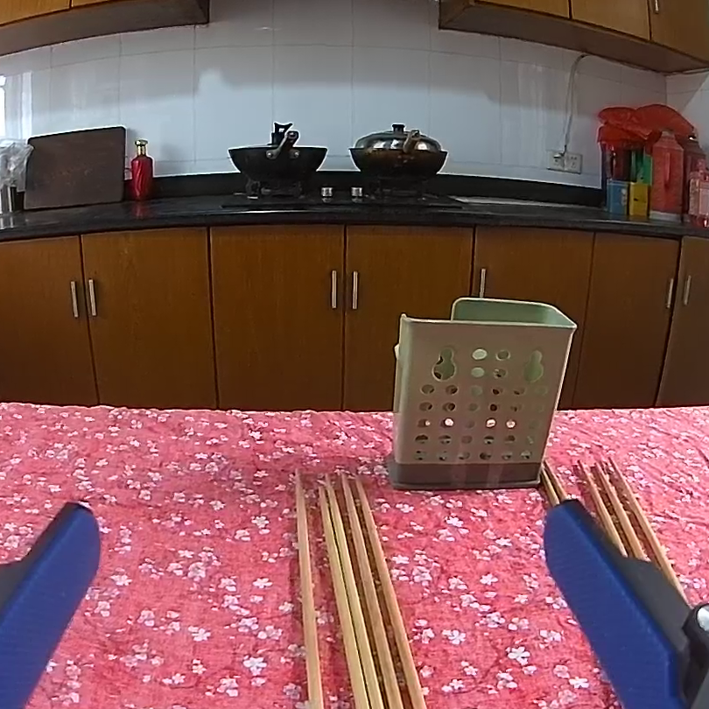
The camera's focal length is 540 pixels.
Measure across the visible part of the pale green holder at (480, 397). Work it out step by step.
Actual span ≈ 15.3 cm
Edge pixels: (476, 490), (488, 298)
Span in pixels = √((488 - 476)² + (490 - 298)²) = 192 px
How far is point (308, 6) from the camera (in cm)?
166.7
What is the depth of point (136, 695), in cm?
21.7
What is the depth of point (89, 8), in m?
1.309
